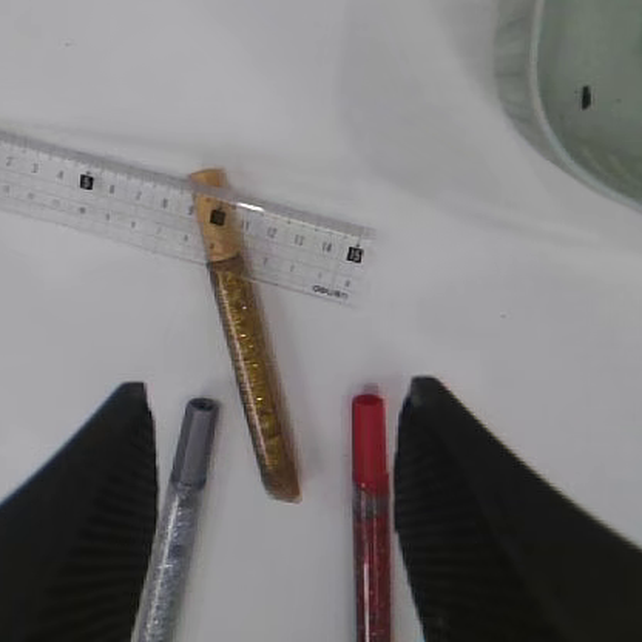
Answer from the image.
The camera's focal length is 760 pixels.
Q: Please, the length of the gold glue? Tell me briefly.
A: Around 0.126 metres long.
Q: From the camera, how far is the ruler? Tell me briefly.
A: About 0.278 metres.
